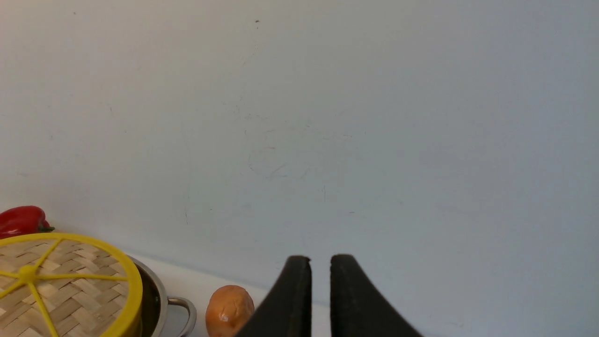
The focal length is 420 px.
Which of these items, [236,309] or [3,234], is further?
[3,234]

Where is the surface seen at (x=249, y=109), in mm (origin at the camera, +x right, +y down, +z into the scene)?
(-82, -92, 585)

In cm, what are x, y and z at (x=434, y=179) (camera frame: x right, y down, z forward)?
(16.5, 0.5, 55.6)

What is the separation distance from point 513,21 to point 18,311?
23.21 inches

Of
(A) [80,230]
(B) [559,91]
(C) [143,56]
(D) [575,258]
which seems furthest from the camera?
(A) [80,230]

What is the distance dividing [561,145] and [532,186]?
59 mm

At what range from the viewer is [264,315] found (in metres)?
0.09

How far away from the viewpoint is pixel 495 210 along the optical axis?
1.808 ft

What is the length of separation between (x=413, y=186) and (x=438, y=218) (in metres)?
0.06

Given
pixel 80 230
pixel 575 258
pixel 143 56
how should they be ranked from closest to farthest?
pixel 575 258 → pixel 143 56 → pixel 80 230

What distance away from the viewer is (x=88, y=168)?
2.244ft

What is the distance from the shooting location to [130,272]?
49.7 cm

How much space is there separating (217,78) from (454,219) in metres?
0.37

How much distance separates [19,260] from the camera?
0.45m

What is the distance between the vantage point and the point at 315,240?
0.63m

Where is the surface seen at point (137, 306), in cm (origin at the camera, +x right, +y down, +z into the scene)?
(-18.5, 14.1, 46.2)

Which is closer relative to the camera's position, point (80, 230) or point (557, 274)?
point (557, 274)

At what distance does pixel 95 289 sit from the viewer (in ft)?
1.49

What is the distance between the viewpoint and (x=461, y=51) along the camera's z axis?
0.49 meters

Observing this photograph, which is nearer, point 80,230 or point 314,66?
point 314,66

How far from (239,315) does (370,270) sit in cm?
20.6

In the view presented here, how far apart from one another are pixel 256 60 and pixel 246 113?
7.4 cm

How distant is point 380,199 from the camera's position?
584 millimetres
